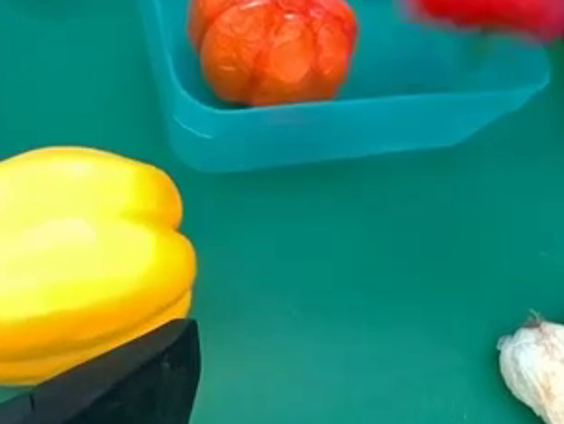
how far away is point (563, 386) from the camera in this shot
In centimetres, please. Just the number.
26.3
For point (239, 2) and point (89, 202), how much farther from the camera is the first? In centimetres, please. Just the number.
7.1
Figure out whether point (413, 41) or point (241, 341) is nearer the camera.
point (241, 341)
